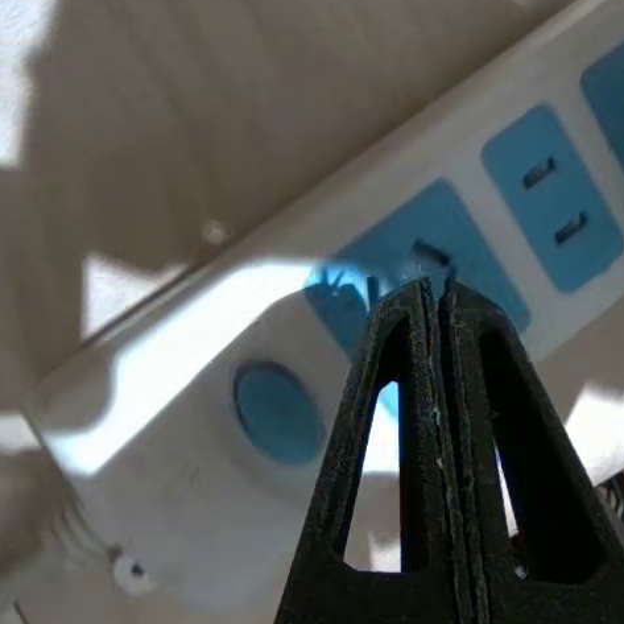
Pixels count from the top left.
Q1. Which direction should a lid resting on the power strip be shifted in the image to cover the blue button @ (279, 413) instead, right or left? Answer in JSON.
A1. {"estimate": "left"}

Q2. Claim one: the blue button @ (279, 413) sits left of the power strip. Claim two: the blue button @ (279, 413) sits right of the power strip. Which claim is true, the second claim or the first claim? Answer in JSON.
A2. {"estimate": "the first claim"}

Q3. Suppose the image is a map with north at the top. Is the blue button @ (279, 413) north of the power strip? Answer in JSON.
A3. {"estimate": "no"}

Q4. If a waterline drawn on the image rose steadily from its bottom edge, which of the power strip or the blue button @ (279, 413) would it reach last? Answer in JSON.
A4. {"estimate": "the power strip"}

